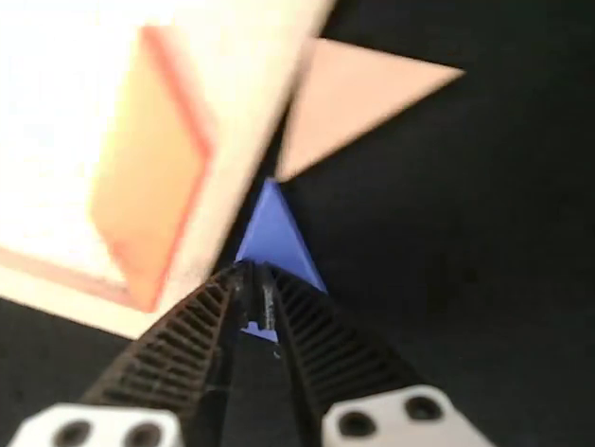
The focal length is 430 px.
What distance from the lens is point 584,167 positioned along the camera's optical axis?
11.5 cm

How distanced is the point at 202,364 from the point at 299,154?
0.05 meters

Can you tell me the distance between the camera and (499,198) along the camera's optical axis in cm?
11.8

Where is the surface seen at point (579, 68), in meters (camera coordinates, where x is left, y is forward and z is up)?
(-0.068, 0.104, 0.037)

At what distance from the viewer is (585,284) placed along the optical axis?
0.427ft

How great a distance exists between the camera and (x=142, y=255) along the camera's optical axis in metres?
0.12

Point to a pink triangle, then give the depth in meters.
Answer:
(358, 95), 0.100 meters

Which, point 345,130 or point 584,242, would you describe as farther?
point 584,242

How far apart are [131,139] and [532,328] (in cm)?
13.0

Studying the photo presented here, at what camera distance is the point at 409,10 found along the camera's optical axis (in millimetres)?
99

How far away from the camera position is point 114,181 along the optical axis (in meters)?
0.11

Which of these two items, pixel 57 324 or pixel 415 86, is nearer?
pixel 415 86

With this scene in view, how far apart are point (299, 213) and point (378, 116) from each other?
0.03 meters

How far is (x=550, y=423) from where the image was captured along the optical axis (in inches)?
6.07

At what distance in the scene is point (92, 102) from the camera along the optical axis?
4.10 inches

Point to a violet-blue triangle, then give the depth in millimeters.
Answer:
(278, 237), 119 millimeters

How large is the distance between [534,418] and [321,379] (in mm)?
108

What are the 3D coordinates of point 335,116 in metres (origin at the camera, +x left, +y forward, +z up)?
(-0.009, 0.102, 0.025)
